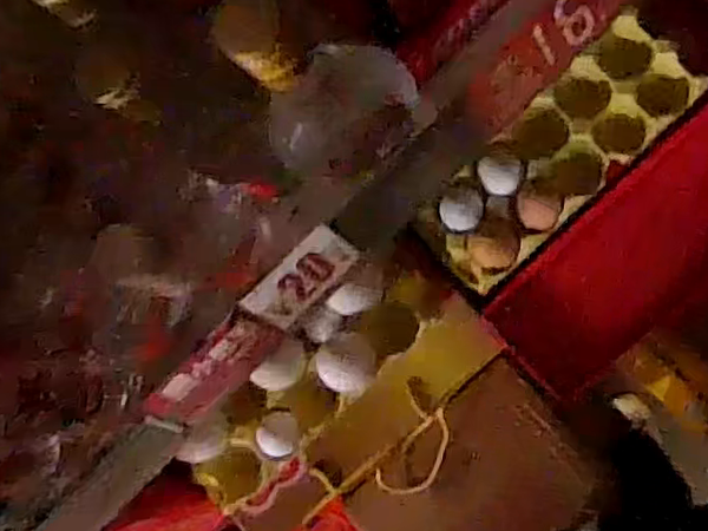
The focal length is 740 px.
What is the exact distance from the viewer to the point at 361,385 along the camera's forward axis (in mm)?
671

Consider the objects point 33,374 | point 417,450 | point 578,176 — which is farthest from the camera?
point 417,450

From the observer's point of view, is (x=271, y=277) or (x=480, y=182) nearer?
(x=271, y=277)

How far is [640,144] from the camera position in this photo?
63.2 centimetres

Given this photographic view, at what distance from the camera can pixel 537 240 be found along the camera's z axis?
647 mm

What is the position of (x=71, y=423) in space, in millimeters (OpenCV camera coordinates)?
(-181, 103, 495)

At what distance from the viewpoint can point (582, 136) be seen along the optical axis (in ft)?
2.096

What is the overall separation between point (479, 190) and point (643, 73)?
0.572ft

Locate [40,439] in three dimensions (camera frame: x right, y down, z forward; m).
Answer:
(-0.198, 0.112, 0.490)

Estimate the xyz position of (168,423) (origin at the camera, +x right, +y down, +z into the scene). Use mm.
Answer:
(-127, 109, 522)

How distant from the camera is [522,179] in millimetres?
647

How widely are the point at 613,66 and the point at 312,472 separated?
1.531 ft

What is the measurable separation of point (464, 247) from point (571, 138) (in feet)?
0.439

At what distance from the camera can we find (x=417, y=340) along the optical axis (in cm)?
66.0

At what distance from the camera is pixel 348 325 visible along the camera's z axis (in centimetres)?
65.5

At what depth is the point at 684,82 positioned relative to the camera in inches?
24.52

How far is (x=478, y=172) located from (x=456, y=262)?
0.270 ft

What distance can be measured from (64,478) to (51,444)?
0.129 feet

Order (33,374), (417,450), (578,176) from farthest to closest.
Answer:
(417,450)
(578,176)
(33,374)

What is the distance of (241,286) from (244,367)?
0.073 meters

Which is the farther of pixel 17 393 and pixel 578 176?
pixel 578 176

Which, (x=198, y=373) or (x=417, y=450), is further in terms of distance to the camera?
(x=417, y=450)

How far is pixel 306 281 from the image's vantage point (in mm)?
493
